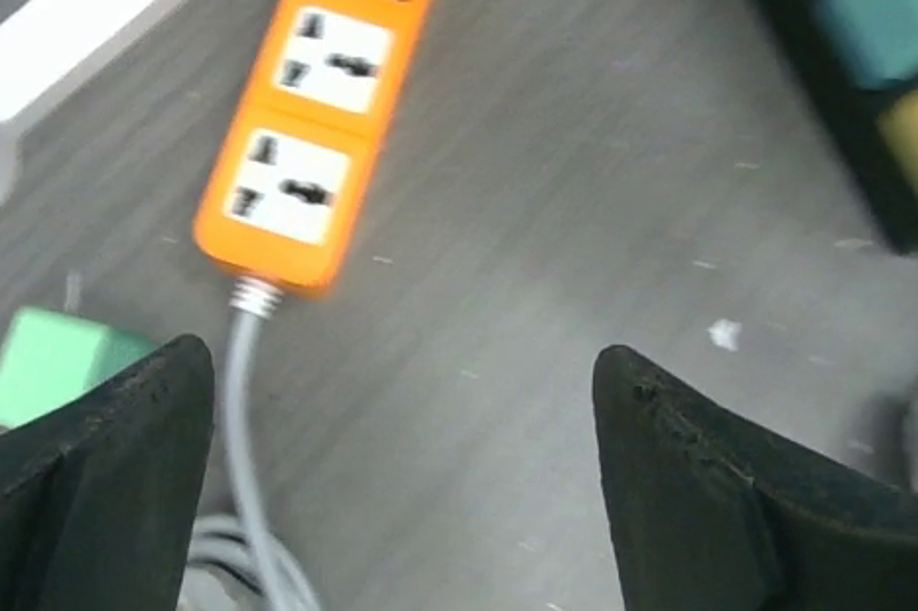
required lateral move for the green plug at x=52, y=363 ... Left
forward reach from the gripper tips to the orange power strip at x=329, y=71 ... 15.9 cm
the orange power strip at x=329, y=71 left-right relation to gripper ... Left
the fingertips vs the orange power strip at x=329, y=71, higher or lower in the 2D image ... Lower
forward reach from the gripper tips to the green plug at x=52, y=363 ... 6.7 cm
